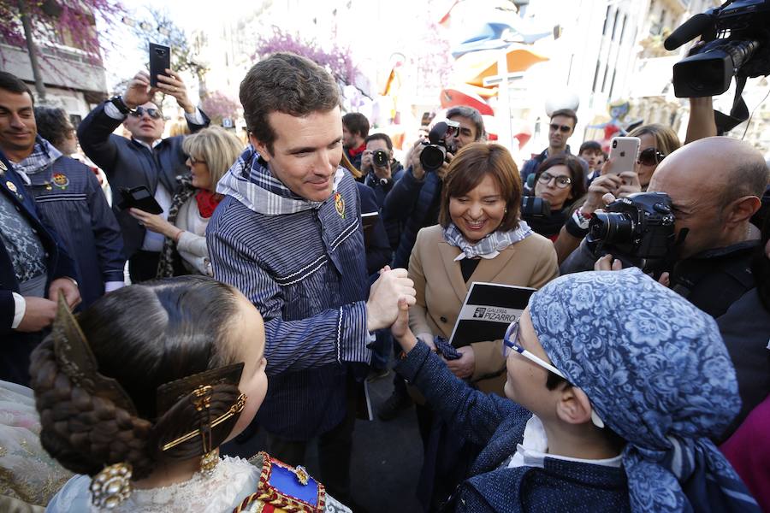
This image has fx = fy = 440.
how wide the man in striped blue shirt @ [302, 262] is? Reply in plain English. Around 41.8cm, I'd say.
Which object lies further away from the lens, the man in striped blue shirt @ [302, 262] or the photographer holding camera @ [423, 206]? Reply in plain English. The photographer holding camera is deeper.
Not the length, the width: how wide is the black dslr camera @ [634, 229]? Reply in plain English. 16.8cm, roughly.
